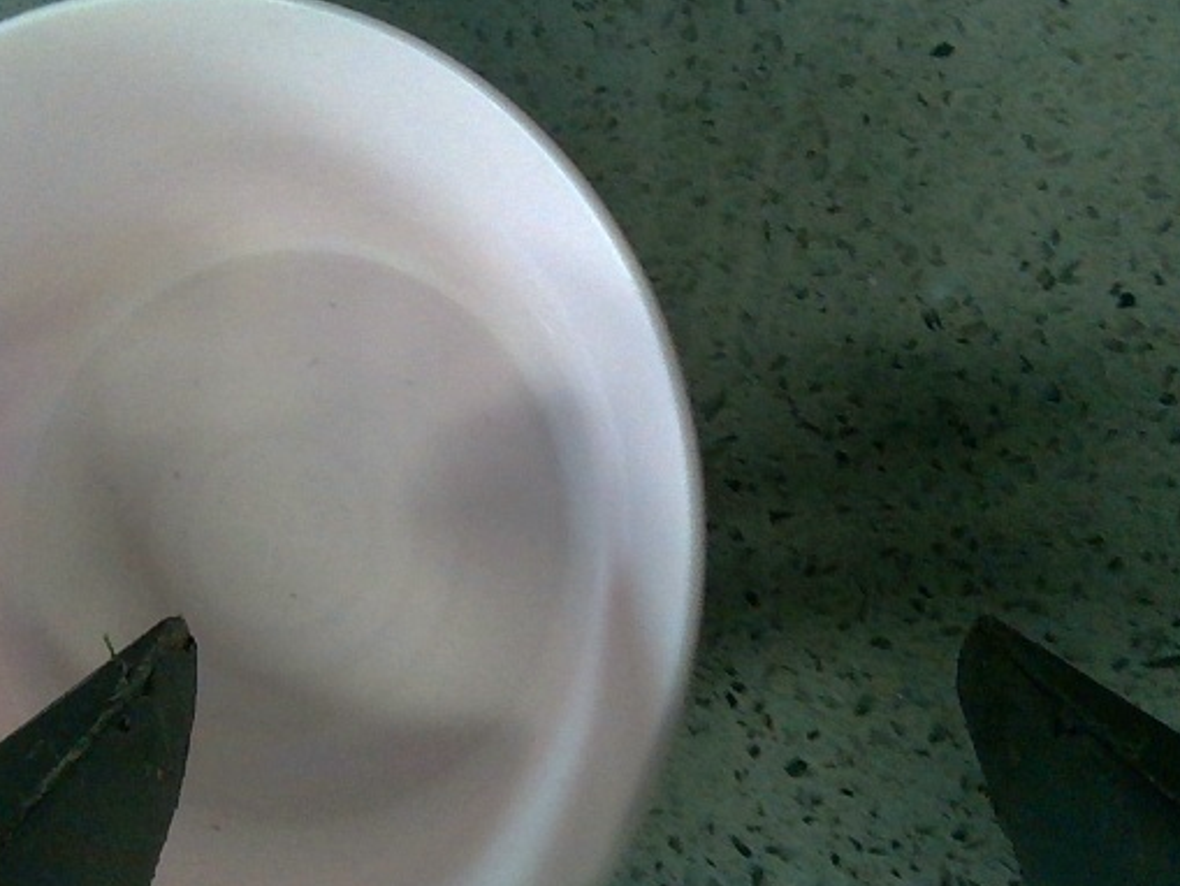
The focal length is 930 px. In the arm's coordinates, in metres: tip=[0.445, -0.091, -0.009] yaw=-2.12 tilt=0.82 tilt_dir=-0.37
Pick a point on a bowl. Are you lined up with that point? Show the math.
Bowl: pixel (40, 219)
Spot straight below the gripper: (590, 655)
Error right in the image: about -0.072 m
Error up in the image: about 0.056 m
Image right, in the arm's axes = (cos(yaw), sin(yaw)) = (cos(-2.12), sin(-2.12)) = (-0.522, -0.853)
Image up, in the arm's axes = (-sin(yaw), cos(yaw)) = (0.853, -0.522)
Move = error right * image right + error up * image up = -0.072 * (-0.522, -0.853) + 0.056 * (0.853, -0.522) = (0.085, 0.032) m
Goal = tip + move = (0.445, -0.091) + (0.085, 0.032) = (0.530, -0.059) m
Length of the move = sqrt(0.085^2 + 0.032^2) = 0.091 m
Lined up (within 0.02 m)? 0.091 >= 0.02, so no
